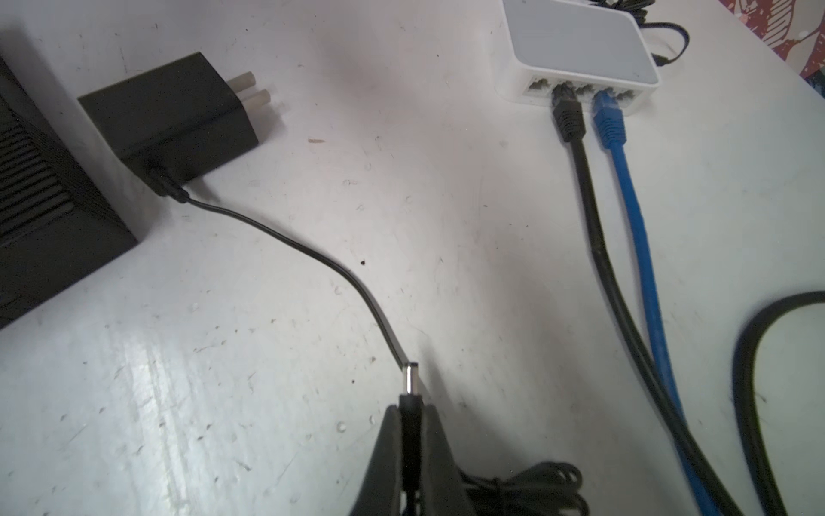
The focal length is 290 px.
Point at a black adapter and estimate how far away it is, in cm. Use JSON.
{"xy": [170, 119], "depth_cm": 11.5}
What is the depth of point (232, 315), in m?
0.116
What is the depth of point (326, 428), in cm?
10.8
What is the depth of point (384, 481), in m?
0.064
